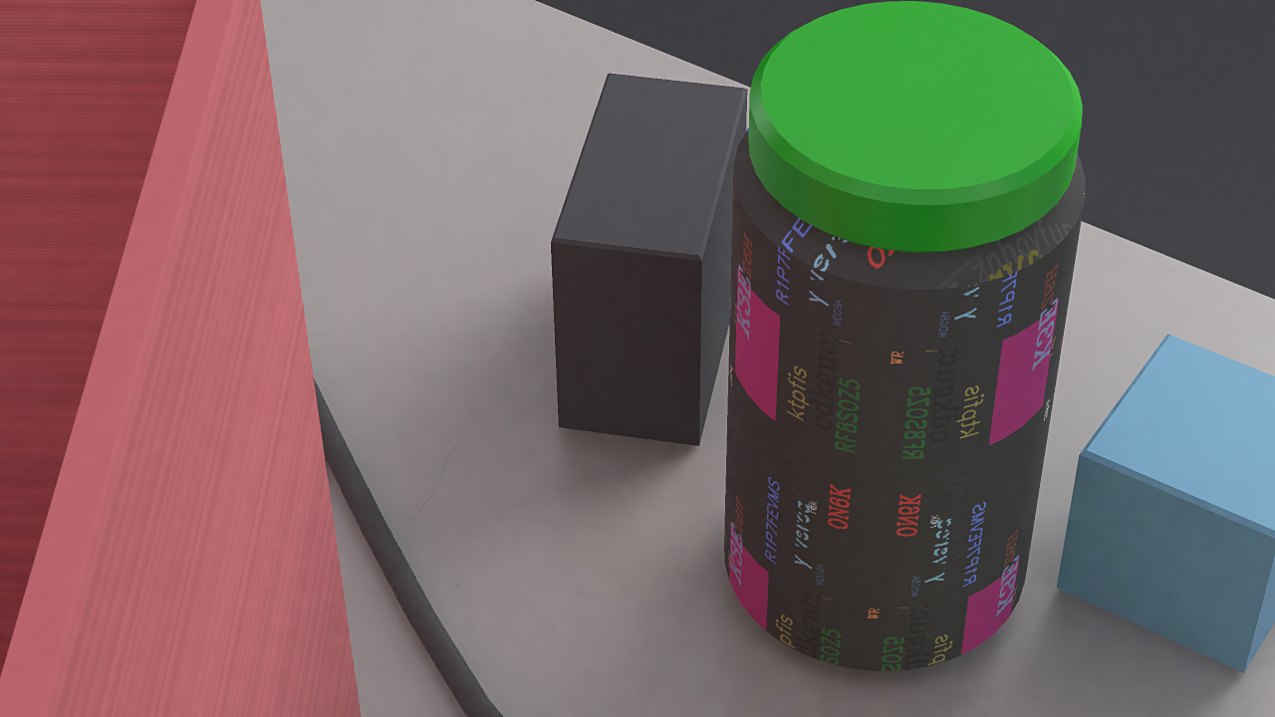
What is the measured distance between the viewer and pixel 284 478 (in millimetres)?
376

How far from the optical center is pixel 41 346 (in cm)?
39.2

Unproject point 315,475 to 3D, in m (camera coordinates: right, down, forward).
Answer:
(-0.055, 0.020, 0.405)

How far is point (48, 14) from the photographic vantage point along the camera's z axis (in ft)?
1.134

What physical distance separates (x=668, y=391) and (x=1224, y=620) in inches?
5.41

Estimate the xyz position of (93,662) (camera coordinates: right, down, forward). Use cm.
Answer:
(-5.9, 3.3, 26.0)

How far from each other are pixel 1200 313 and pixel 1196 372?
85 millimetres

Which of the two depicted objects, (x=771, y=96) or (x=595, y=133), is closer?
(x=771, y=96)

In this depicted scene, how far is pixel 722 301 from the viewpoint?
0.584 m

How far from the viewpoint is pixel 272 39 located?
69.7 centimetres

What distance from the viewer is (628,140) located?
1.848ft

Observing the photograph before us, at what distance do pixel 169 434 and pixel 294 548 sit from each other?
0.306ft

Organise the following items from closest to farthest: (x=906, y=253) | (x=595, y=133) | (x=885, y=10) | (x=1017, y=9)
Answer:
(x=906, y=253)
(x=885, y=10)
(x=595, y=133)
(x=1017, y=9)

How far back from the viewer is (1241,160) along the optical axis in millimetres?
1626

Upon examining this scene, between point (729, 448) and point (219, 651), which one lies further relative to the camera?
point (729, 448)

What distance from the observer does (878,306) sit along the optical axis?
1.458ft

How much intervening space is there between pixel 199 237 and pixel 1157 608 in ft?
0.929
